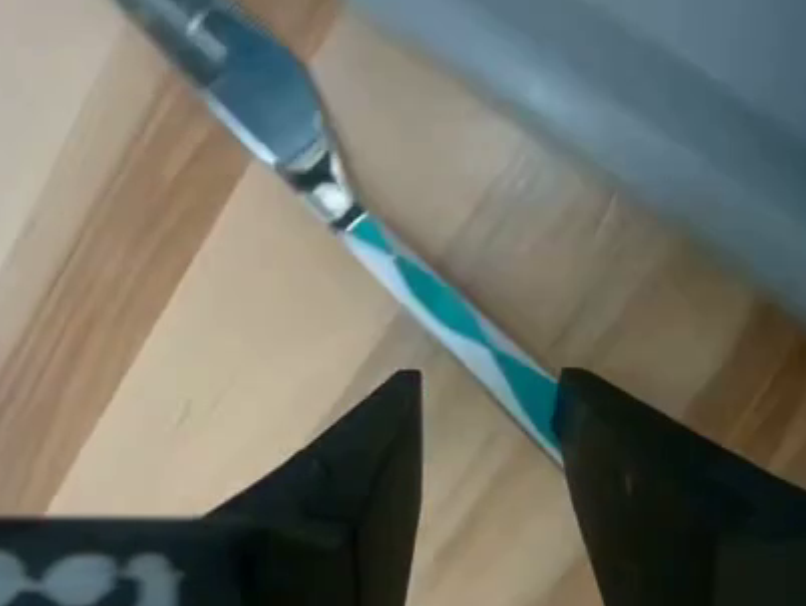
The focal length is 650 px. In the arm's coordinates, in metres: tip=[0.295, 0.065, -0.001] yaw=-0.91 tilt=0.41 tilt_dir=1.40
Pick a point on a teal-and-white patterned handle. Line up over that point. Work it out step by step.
Teal-and-white patterned handle: at (444, 318)
Spot straight below the gripper: (504, 391)
Offset right in the picture ≈ -0.011 m
Offset up in the picture ≈ 0.012 m
Picture right, in the arm's axes = (cos(yaw), sin(yaw)) = (cos(-0.91), sin(-0.91)) = (0.614, -0.790)
Picture up, in the arm's axes = (-sin(yaw), cos(yaw)) = (0.790, 0.614)
Move = offset right × picture right + offset up × picture up = -0.011 × (0.614, -0.790) + 0.012 × (0.790, 0.614) = (0.003, 0.016) m
New position = tip + move = (0.295, 0.065) + (0.003, 0.016) = (0.298, 0.081) m
Distance to move = √(0.003² + 0.016²) = 0.016 m
Lined up to begin with (within 0.02 m)? 0.016 < 0.02, so yes
